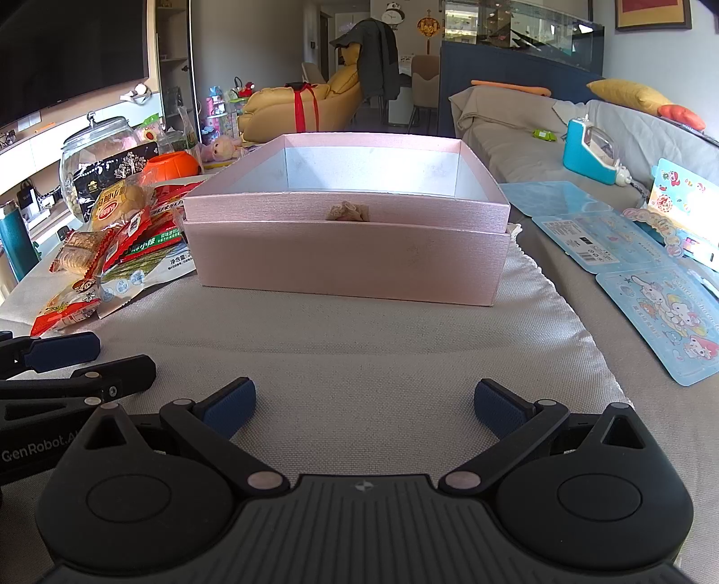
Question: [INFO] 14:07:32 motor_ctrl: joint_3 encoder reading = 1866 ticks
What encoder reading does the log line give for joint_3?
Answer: The log line gives an encoder reading of 1866 ticks for joint_3.

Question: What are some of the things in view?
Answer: Pink box, snack packets, glass jar, sofa, cushions, armchair, TV

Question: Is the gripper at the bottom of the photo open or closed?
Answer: The gripper is open, with a wide gap between its two fingers.

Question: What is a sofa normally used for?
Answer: A sofa is normally used for sitting or lounging on.

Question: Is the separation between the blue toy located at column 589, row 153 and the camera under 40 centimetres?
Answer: nope

